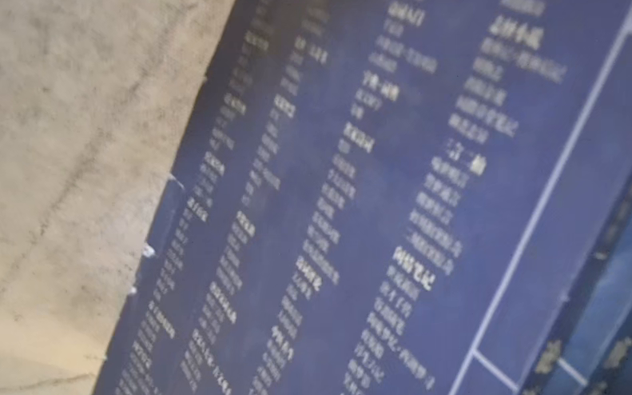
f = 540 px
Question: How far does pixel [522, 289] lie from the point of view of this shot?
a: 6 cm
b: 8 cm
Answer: b

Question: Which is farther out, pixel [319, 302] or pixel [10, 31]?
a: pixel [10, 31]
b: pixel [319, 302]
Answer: a

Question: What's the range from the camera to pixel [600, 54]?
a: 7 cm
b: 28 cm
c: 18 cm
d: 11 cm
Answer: a

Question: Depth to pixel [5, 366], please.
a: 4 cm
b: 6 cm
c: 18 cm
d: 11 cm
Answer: c

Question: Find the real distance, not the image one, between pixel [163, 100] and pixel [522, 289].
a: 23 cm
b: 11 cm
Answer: b

